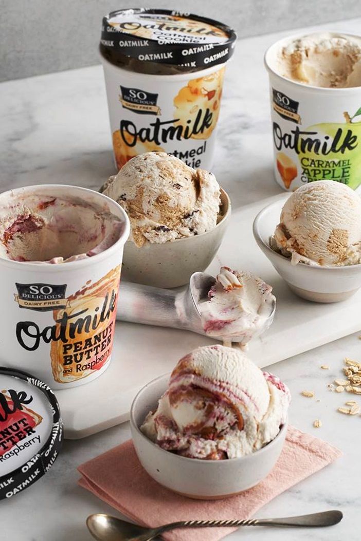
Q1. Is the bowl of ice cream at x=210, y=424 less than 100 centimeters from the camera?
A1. Yes

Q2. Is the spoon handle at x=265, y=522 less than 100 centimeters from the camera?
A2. Yes

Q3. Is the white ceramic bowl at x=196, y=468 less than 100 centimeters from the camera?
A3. Yes

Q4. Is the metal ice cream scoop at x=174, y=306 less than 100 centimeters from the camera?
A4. Yes

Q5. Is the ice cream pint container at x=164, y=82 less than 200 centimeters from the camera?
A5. Yes

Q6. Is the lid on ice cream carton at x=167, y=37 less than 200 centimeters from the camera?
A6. Yes

